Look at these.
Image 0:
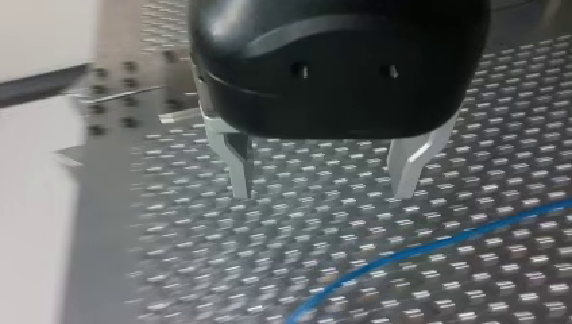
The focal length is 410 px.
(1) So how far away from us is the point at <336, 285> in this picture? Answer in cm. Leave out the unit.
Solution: 26.2
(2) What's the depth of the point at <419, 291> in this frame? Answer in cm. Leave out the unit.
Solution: 25.5
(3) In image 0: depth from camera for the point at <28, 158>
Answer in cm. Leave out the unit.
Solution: 39.6
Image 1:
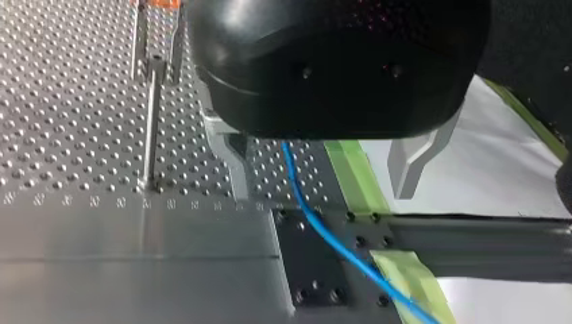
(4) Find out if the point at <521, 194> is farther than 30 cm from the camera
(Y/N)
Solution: Y
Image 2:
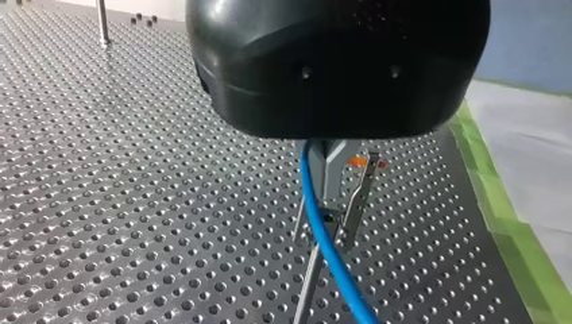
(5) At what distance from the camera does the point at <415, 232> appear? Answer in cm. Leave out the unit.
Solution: 40.3
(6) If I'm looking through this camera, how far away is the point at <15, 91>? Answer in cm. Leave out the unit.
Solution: 50.5
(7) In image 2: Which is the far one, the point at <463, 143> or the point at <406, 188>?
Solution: point at <463, 143>
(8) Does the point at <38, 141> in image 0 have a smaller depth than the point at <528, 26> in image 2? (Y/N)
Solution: Y
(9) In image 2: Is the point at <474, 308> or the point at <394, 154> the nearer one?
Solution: point at <474, 308>
